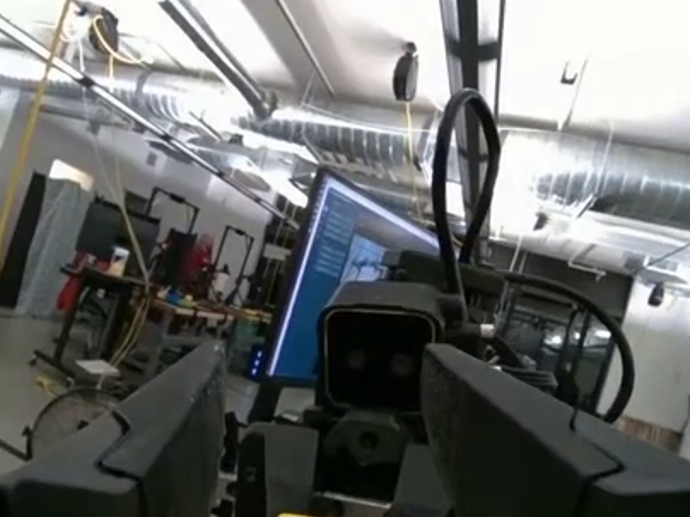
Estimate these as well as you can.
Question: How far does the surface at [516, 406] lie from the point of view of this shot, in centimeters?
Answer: 8cm

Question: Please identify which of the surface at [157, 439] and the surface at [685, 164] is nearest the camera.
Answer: The surface at [157, 439]

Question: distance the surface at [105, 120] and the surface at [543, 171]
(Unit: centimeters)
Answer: 413cm

